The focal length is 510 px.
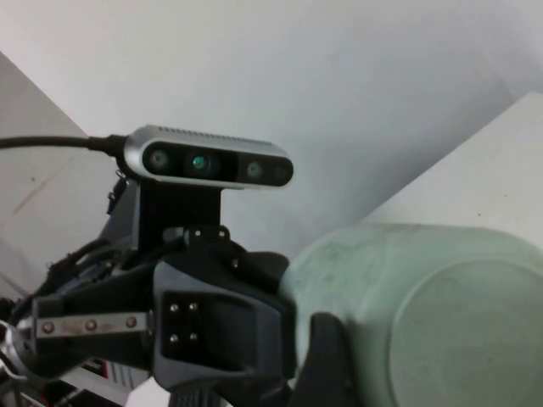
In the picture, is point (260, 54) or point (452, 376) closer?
point (452, 376)

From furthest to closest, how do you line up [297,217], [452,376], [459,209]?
[297,217] → [459,209] → [452,376]

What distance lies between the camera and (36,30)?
0.977 metres

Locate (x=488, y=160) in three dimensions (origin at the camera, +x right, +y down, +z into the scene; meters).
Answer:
(0.410, -0.101, 0.974)

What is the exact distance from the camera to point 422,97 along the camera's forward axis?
1.133 m

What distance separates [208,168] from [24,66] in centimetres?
92.6

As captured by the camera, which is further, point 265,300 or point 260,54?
point 260,54

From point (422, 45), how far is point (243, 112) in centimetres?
39.4

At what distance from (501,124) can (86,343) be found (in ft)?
3.344

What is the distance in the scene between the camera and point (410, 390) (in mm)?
102

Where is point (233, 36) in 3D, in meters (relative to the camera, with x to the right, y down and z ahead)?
(-0.071, -0.351, 1.015)

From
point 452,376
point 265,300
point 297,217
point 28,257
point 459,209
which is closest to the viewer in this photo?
point 452,376

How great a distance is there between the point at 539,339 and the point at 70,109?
1114 millimetres

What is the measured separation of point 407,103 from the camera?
1.136 meters

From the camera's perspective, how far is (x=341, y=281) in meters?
0.127

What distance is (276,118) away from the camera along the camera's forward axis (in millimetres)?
1122

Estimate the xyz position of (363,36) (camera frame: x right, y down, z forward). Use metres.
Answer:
(0.188, -0.359, 1.040)

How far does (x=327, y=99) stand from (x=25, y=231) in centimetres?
185.4

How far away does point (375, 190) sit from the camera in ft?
4.069

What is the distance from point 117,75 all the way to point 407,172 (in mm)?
684

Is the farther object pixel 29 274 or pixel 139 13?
pixel 29 274

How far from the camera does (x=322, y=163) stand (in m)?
1.192

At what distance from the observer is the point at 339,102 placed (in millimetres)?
1115
